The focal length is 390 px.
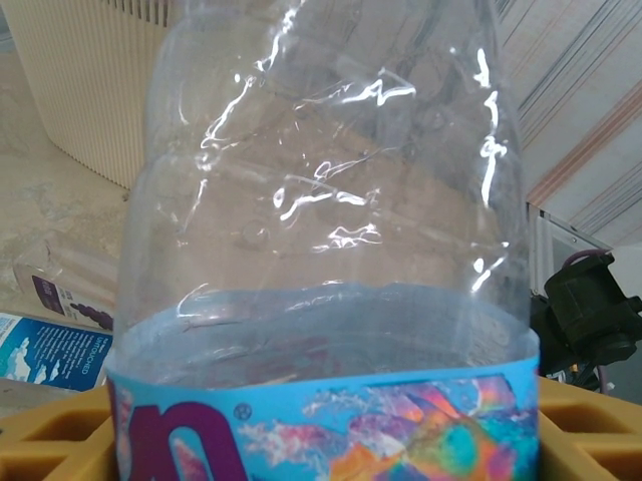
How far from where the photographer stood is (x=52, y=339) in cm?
26.0

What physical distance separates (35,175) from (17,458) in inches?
16.70

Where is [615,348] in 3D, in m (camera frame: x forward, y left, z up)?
(0.340, -0.262, -0.097)

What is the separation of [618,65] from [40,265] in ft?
2.25

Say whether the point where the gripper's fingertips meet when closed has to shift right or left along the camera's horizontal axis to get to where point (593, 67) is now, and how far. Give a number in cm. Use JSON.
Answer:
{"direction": "right", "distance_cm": 37.2}

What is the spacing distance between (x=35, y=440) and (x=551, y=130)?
691 mm

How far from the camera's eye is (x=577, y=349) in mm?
366

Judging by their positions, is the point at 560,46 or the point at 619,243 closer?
the point at 560,46

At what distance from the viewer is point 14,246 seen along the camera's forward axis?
1.144 feet

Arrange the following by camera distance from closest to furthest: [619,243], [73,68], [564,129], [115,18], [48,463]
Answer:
[48,463] → [115,18] → [73,68] → [564,129] → [619,243]

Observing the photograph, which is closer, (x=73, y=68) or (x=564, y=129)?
(x=73, y=68)

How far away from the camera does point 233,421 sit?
37 mm

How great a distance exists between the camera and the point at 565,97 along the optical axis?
0.56 metres

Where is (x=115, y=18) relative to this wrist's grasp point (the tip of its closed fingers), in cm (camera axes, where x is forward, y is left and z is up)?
(17.0, 13.8, 18.4)

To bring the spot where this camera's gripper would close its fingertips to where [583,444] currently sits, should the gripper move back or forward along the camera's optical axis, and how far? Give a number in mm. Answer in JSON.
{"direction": "back", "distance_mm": 27}

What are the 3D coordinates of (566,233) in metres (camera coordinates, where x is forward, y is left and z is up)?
(0.654, -0.421, 0.007)

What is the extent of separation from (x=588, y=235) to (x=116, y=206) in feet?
2.39

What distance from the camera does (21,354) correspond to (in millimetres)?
249

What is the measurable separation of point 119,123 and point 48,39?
0.259ft

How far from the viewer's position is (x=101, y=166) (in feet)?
1.33

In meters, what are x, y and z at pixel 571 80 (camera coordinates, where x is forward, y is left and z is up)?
(0.540, -0.355, 0.220)

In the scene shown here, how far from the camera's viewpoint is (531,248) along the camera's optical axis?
59.9 cm

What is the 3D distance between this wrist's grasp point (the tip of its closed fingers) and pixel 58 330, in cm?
25.0

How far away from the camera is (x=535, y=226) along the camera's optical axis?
2.090ft

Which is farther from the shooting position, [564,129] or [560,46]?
[564,129]

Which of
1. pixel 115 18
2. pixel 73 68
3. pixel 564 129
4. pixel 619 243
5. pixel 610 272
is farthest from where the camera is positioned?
pixel 619 243

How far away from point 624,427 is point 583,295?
13.84 inches
